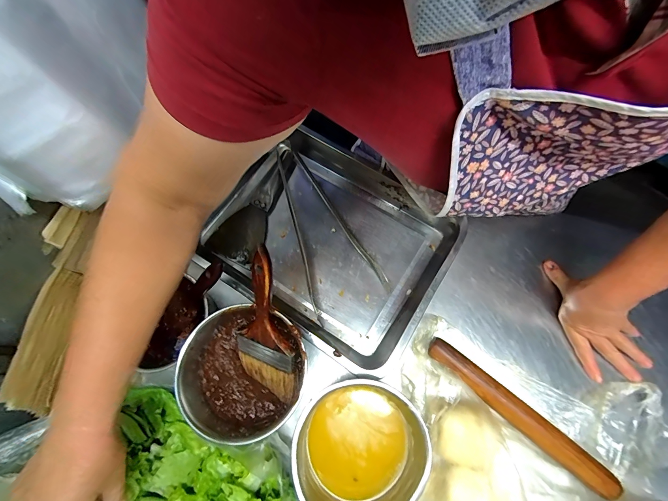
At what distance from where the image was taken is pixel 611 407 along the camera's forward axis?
17.16 inches

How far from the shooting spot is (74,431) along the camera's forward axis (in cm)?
26.4

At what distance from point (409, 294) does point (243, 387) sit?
279 millimetres

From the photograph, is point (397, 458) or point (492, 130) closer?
point (492, 130)

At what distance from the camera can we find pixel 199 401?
1.363 feet

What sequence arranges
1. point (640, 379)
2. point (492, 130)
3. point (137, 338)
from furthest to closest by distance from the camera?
point (640, 379)
point (137, 338)
point (492, 130)

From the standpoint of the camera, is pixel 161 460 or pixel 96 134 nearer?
pixel 96 134

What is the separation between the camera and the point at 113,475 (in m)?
0.295

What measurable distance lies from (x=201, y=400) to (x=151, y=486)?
99mm

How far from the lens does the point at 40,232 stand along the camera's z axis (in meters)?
0.379

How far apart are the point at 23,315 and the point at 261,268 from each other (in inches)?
12.44

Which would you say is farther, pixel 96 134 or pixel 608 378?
pixel 608 378

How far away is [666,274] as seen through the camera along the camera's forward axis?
1.082ft

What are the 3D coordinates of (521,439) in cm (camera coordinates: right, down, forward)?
(25.4, 25.6, 41.8)

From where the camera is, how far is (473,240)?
20.62 inches

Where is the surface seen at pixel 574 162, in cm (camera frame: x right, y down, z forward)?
(23.7, -8.6, 30.4)

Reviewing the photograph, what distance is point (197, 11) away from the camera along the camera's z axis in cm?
16.5

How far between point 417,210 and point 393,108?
0.309m

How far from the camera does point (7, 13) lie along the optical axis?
230mm

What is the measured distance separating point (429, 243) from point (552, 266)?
0.640ft

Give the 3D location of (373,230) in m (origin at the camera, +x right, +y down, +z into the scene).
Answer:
(0.068, -0.036, 0.541)

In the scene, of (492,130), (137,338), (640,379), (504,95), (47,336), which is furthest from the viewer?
(640,379)

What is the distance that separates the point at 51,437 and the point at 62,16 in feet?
1.171
